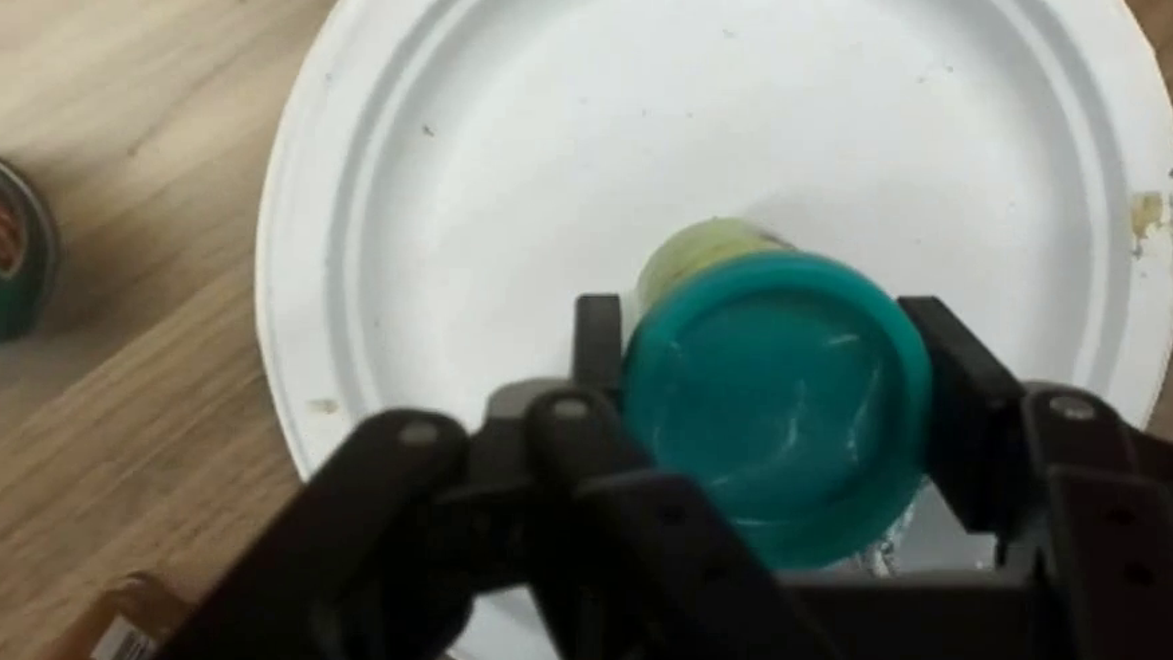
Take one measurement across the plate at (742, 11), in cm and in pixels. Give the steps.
True span: about 20.5 cm
Edge pixels: (274, 149), (1165, 93)
Span in the image = sqrt((1165 - 274)^2 + (149 - 93)^2) = 893 px
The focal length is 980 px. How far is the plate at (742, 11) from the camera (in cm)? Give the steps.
Depth = focal length * true span / span in the image = 980 * 20.5 / 893 = 22.5 cm
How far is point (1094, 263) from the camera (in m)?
0.238
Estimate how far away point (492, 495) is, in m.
0.115
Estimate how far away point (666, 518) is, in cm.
9.5
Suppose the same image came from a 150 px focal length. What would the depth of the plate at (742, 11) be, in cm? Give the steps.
Depth = focal length * true span / span in the image = 150 * 20.5 / 893 = 3.4 cm
